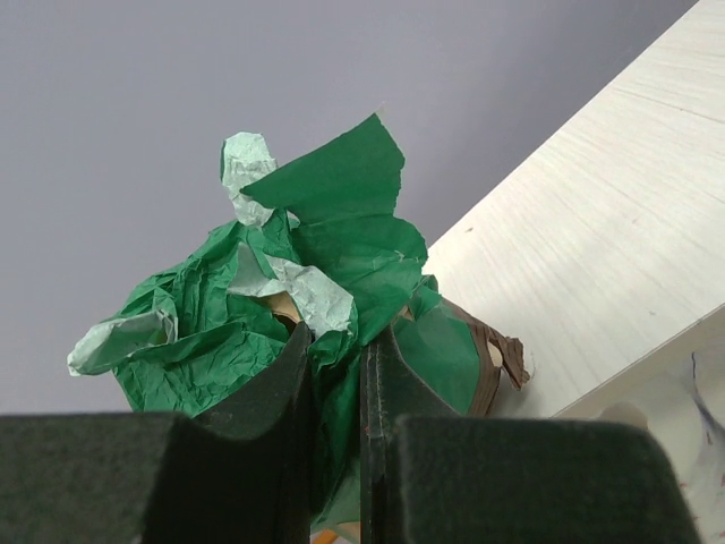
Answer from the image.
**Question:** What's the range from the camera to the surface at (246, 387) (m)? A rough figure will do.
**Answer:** Its depth is about 0.09 m.

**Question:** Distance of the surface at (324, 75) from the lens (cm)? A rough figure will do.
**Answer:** Approximately 37 cm.

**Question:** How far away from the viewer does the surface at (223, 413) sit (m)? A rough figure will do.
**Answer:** The depth is 0.08 m.

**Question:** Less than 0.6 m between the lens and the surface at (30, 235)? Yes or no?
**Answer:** yes

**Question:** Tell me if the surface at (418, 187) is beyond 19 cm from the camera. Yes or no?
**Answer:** yes

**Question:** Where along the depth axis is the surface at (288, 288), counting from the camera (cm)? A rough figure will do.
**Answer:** 12 cm from the camera.

